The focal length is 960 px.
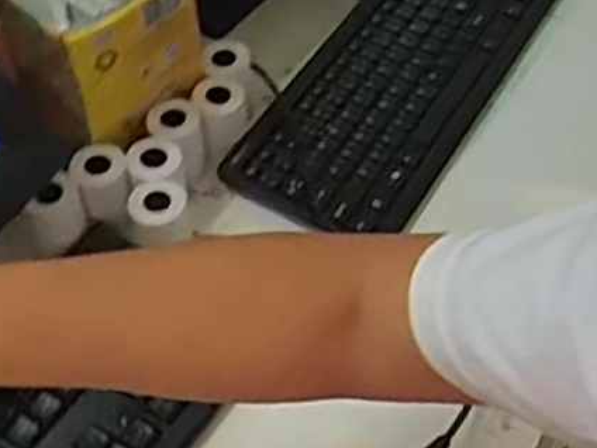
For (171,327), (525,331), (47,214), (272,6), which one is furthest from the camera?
(272,6)

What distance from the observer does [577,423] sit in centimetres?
32.4

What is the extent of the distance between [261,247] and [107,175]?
27.3 centimetres

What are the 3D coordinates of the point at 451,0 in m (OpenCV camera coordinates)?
(0.132, -0.193, 0.821)

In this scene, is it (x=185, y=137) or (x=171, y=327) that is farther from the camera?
(x=185, y=137)

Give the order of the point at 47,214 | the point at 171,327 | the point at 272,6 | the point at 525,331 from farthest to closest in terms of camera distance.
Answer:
the point at 272,6 > the point at 47,214 > the point at 171,327 > the point at 525,331

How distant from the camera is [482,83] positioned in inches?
30.37

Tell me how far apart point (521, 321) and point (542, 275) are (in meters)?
0.02

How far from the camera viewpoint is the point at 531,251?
34.1 centimetres

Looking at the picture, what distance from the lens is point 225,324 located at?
1.315 ft

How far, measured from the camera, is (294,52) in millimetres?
861

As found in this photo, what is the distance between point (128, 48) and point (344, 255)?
0.29 meters

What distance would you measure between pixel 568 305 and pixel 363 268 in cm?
11.0

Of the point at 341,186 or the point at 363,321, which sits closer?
the point at 363,321

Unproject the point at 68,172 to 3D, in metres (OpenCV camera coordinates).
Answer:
(-0.159, -0.036, 0.668)

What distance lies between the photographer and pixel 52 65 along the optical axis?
627 mm

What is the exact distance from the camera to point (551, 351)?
0.32 meters

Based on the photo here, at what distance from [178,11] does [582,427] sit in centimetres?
42.9

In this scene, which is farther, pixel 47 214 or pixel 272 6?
pixel 272 6

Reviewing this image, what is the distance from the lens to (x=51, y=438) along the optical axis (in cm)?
58.8

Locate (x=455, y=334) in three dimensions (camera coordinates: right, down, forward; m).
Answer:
(0.057, 0.040, 0.349)

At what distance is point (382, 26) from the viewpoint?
80.2cm

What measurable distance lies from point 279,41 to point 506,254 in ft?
1.80
